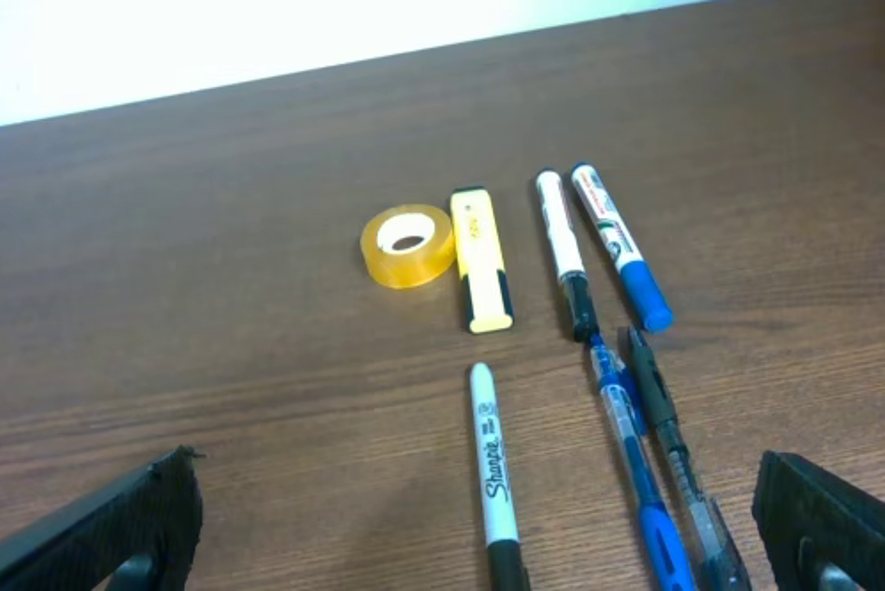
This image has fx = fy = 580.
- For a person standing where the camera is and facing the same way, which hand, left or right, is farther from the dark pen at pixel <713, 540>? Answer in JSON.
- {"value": "left"}
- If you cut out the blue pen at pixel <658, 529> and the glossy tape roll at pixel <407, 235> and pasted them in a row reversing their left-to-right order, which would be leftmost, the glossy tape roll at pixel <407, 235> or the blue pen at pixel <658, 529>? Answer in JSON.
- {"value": "the blue pen"}
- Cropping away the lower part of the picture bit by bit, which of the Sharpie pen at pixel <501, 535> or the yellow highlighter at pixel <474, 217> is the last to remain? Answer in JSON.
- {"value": "the yellow highlighter"}
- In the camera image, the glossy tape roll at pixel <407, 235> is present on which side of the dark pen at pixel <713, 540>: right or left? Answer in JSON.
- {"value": "left"}
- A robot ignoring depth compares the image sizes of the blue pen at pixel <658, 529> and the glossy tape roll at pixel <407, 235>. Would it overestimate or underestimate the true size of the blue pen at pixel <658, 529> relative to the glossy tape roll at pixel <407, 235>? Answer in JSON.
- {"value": "overestimate"}
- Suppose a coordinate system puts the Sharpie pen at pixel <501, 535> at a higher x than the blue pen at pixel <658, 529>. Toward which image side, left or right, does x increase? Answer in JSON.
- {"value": "left"}
